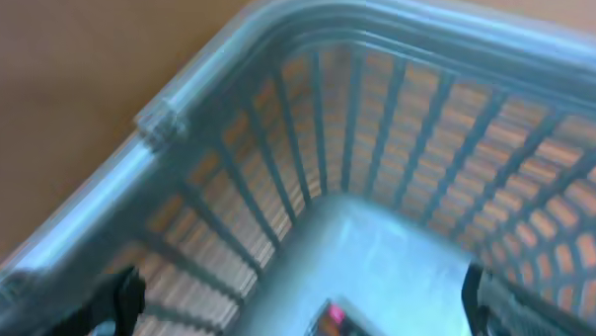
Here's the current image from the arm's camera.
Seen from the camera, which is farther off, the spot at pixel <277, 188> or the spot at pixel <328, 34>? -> the spot at pixel <277, 188>
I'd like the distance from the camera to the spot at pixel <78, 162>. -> 30.2 cm
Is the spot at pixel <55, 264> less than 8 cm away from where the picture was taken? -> no
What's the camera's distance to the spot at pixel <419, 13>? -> 20.6 cm
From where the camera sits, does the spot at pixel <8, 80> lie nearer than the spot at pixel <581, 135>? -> no
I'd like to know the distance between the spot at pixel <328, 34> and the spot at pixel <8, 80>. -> 23.6 cm
